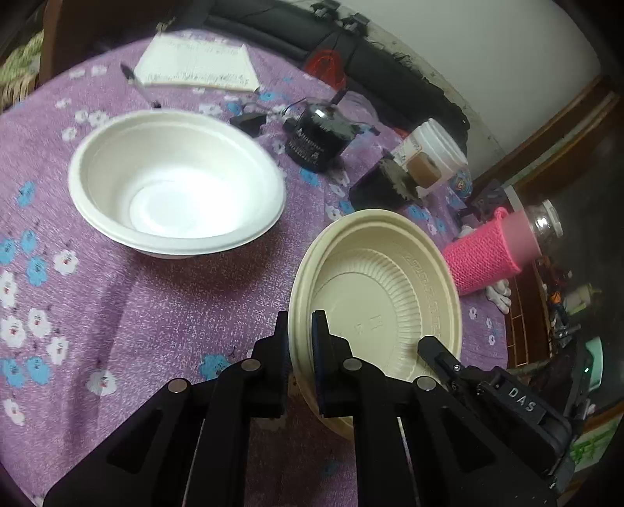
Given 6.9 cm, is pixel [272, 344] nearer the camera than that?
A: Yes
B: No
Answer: B: No
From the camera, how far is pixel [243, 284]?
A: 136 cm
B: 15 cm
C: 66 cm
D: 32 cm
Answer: B: 15 cm
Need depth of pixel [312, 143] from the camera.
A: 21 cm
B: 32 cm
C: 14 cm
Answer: A: 21 cm
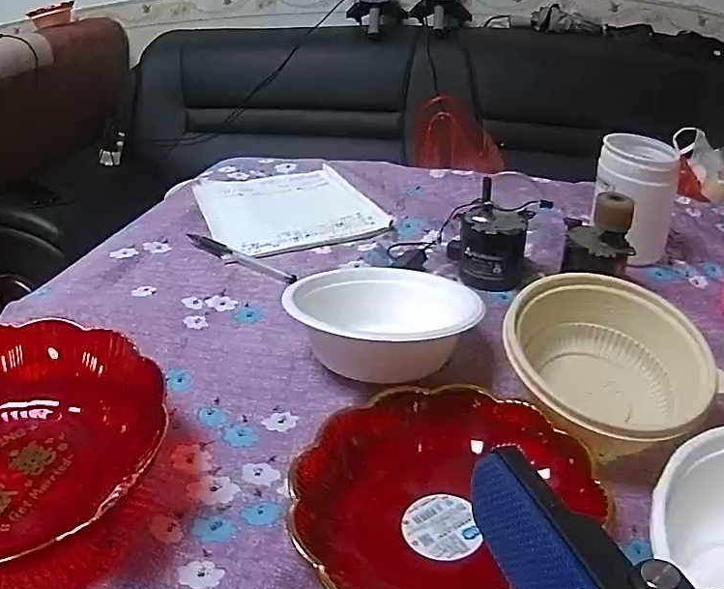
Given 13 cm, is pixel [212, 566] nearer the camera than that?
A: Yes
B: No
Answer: B: No
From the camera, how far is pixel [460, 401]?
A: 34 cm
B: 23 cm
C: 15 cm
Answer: A: 34 cm
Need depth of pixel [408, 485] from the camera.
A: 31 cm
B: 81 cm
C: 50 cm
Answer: A: 31 cm
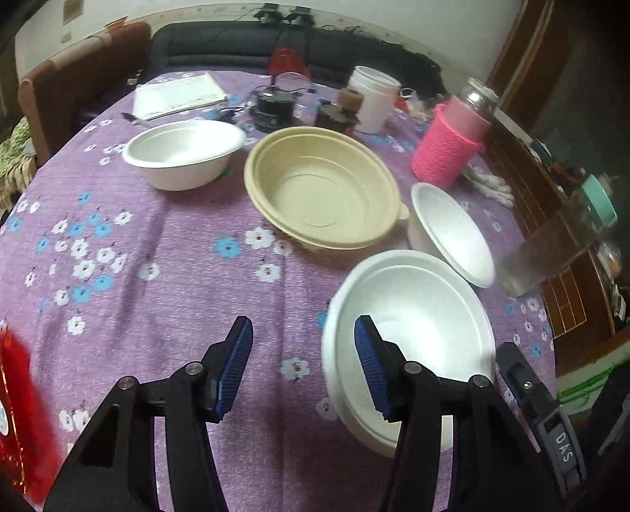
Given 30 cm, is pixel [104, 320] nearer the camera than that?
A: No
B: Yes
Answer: B: Yes
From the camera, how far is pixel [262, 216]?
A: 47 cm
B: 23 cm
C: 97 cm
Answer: B: 23 cm
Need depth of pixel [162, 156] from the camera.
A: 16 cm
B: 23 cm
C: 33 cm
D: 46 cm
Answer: B: 23 cm
